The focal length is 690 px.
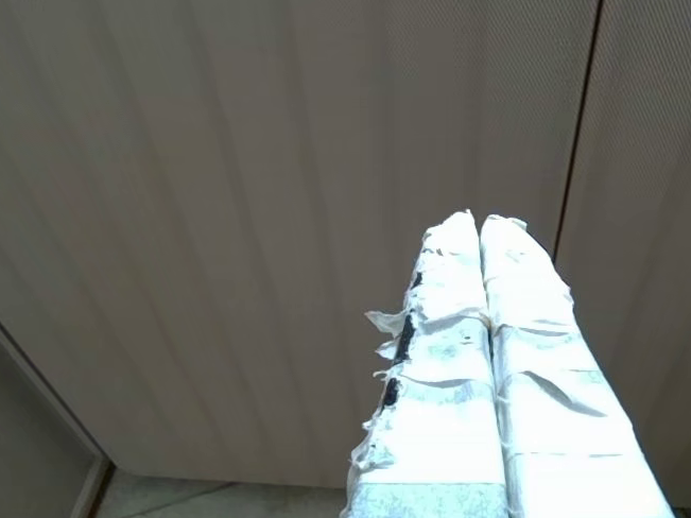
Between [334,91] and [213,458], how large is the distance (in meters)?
0.51

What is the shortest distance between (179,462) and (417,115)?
21.67 inches

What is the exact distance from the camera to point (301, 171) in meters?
0.42

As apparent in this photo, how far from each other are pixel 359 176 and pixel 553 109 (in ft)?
0.40

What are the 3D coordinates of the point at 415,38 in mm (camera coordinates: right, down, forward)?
(35, -109, 343)

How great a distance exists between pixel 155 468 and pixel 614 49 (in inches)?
26.81

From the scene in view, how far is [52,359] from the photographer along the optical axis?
2.139 feet

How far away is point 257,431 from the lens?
0.70m

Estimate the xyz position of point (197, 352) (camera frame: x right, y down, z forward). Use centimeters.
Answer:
(-12.3, 8.0, 60.1)

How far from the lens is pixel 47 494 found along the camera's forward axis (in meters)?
0.73

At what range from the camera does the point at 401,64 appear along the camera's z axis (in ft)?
1.17

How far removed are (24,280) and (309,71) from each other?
0.32 meters

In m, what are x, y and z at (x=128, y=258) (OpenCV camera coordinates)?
(-0.154, 0.000, 0.516)

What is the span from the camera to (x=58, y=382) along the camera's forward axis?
68.7 cm

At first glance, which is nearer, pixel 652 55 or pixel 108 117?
pixel 652 55

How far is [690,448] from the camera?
2.002 feet

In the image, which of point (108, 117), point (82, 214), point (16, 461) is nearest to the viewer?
point (108, 117)

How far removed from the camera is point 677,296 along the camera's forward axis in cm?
45.7

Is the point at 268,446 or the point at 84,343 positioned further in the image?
the point at 268,446

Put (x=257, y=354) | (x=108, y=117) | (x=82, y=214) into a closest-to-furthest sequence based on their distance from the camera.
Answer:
1. (x=108, y=117)
2. (x=82, y=214)
3. (x=257, y=354)

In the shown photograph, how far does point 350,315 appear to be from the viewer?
52.9 cm

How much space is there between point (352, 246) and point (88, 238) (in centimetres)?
18.9
